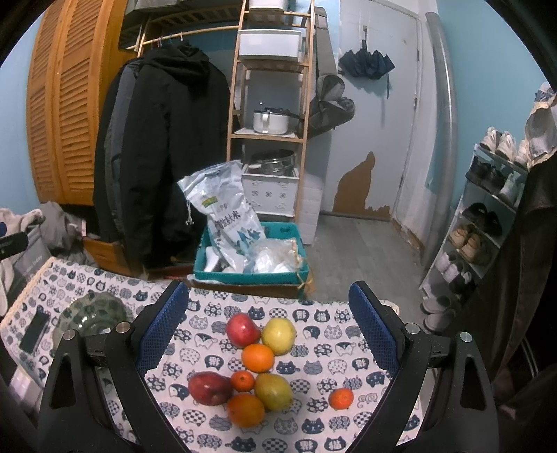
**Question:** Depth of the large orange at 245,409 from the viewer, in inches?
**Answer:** Estimated at 9.6 in.

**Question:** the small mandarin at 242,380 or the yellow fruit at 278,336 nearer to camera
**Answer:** That would be the small mandarin.

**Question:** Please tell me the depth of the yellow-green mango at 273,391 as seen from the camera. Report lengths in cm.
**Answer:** That's 28.1 cm.

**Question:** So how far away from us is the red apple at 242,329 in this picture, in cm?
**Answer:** Estimated at 37.6 cm.

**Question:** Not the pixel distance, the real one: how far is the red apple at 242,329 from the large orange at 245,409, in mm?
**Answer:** Looks like 161 mm.

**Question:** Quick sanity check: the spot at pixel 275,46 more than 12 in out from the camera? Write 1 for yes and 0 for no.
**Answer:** 1

